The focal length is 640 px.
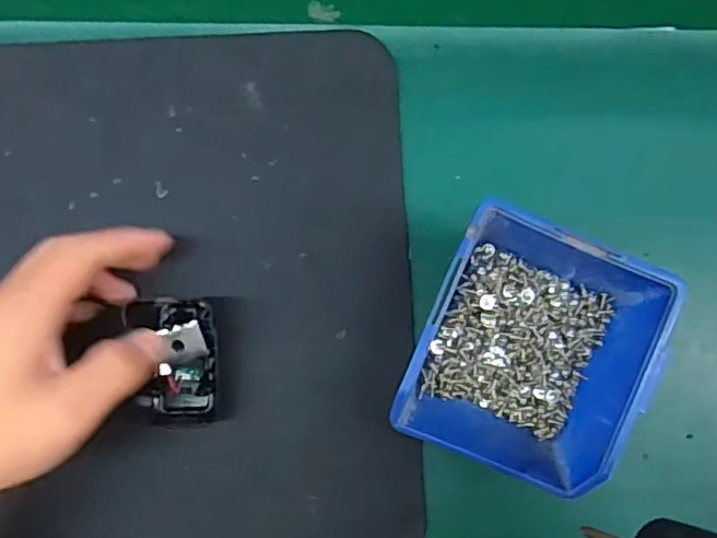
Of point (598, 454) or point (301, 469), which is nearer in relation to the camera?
point (598, 454)

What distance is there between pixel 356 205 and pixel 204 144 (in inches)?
3.51

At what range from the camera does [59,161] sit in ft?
1.188

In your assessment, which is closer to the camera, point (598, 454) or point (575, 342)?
point (598, 454)

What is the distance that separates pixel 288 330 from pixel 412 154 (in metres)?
0.122

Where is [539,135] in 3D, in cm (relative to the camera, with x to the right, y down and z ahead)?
(10.6, -7.6, 37.9)

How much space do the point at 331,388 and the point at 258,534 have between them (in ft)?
0.297

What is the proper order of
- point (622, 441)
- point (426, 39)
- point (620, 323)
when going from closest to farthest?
point (622, 441), point (620, 323), point (426, 39)

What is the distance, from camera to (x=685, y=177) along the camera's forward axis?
376mm

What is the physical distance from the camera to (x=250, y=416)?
353mm

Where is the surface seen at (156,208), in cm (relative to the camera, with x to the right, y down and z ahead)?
(-11.0, -3.1, 36.2)

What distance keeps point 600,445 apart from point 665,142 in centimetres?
18.7

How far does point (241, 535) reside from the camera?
34.4cm

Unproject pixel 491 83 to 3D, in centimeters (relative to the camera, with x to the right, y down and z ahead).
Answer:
(7.7, -10.4, 37.6)

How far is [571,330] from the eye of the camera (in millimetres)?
348

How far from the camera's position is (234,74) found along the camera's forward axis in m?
0.369

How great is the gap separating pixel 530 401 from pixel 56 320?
0.240 meters

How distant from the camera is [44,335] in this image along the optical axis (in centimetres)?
27.6

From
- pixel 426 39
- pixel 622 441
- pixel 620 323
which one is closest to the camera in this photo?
pixel 622 441

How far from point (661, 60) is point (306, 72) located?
20.5cm

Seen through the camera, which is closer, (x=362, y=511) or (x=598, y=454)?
(x=598, y=454)

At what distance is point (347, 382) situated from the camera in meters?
0.353

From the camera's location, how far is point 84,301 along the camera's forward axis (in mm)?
350
